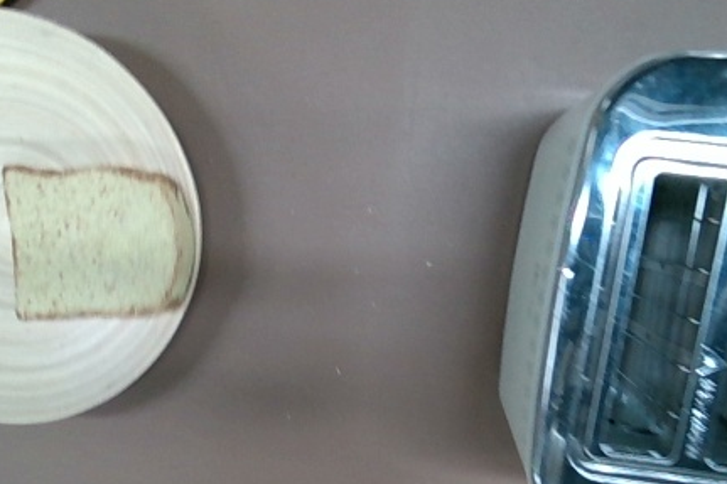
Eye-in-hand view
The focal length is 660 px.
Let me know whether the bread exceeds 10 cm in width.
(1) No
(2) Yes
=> 2
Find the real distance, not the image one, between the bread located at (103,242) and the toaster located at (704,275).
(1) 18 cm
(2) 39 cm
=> 2
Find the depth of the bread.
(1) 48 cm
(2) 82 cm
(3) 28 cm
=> 1
